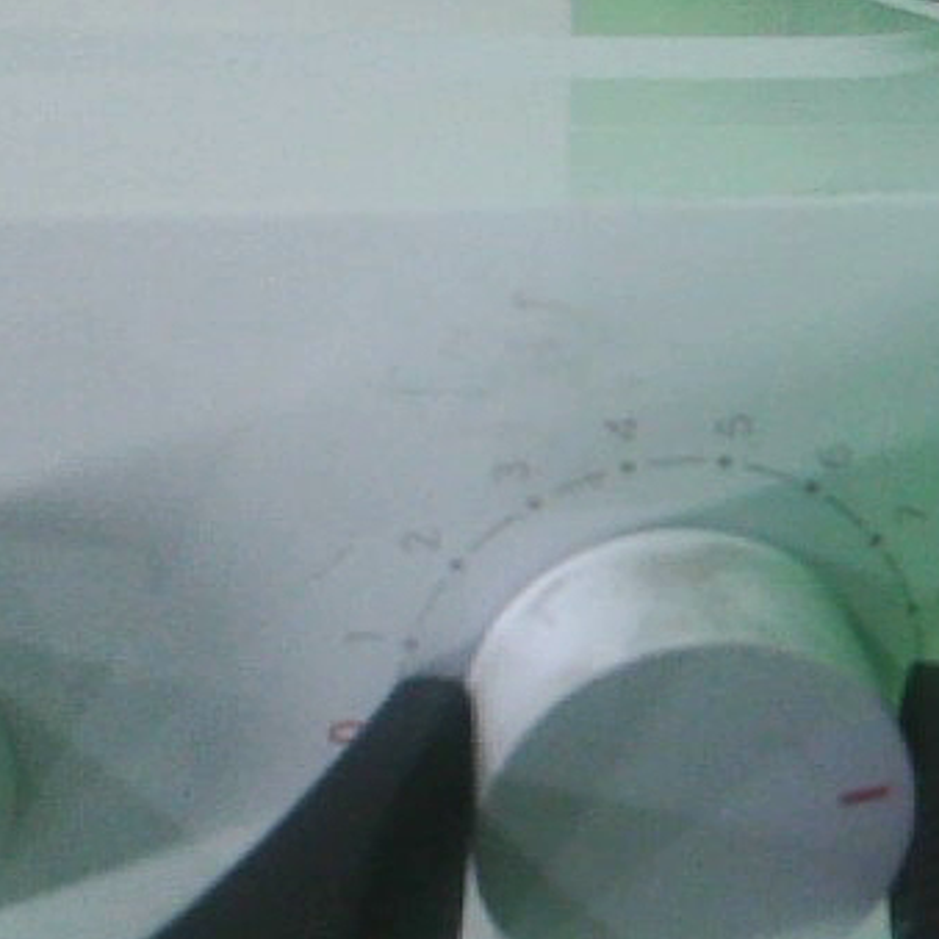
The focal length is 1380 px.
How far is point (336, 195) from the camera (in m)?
0.10
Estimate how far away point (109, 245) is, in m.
0.10
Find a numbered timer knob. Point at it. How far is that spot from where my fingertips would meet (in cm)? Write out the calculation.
Where the fingertips would meet: at (662, 786), depth ≈ 12.0 cm
Numbered timer knob: at (699, 768), depth ≈ 10.3 cm
Ahead = object depth − fingertip depth = 10.3 − 12.0 = -1.7 cm
Right of the fingertips ≈ 0.3 cm
Down from the fingertips ≈ -0.6 cm
Total distance = √(ahead² + right² + down²) = √((-1.7)² + 0.3² + (-0.6)²) = 1.8 cm
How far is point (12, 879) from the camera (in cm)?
11.6
